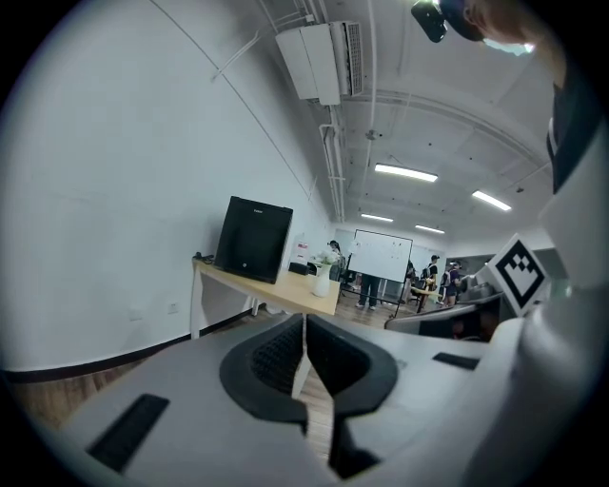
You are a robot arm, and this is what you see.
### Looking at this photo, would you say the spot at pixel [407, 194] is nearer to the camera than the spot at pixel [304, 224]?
No

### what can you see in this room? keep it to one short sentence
there's a wooden-top table with a black box-shaped appliance and a vase of flowers, a whiteboard, some people, and ceiling lights.

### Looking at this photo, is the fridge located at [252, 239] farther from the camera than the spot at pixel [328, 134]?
No

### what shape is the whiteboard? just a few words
a flat rectangle

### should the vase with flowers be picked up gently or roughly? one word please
gently

